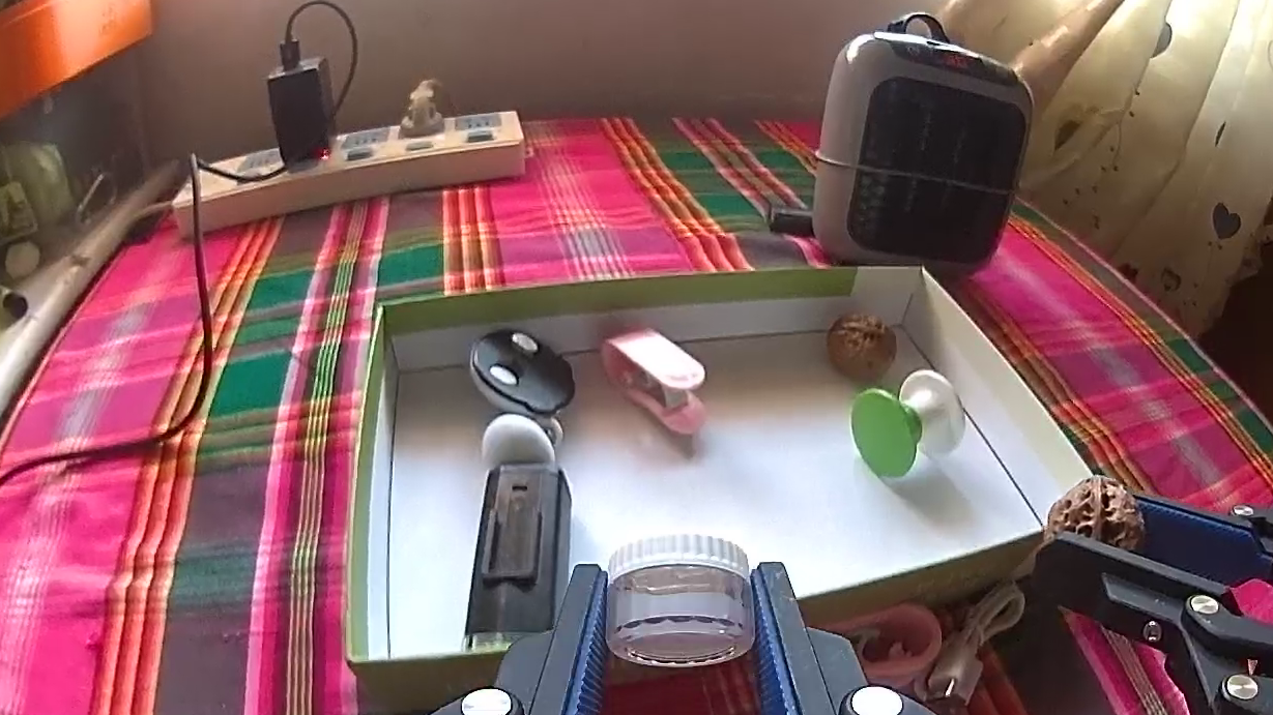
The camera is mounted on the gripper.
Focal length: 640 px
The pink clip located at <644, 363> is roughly 2.6 centimetres across.
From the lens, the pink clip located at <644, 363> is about 22.3 centimetres away.
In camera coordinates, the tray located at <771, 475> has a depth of 22.3 centimetres.
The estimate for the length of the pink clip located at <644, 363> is 4.4 centimetres.
